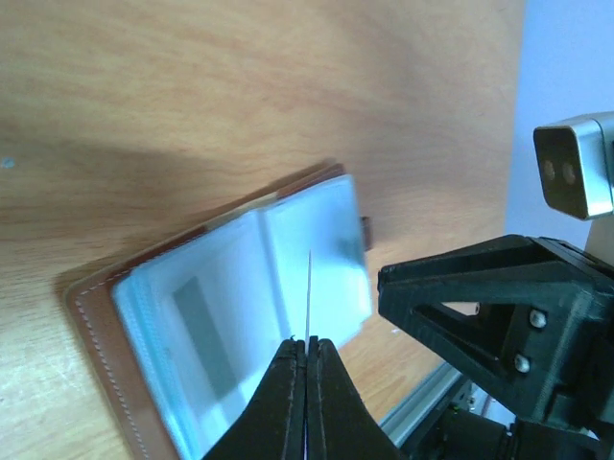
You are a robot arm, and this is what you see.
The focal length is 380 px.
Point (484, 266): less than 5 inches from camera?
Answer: no
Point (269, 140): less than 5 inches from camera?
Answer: no
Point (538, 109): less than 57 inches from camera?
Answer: yes
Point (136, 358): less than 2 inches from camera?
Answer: no
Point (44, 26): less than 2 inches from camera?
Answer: no
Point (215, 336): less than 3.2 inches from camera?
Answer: no
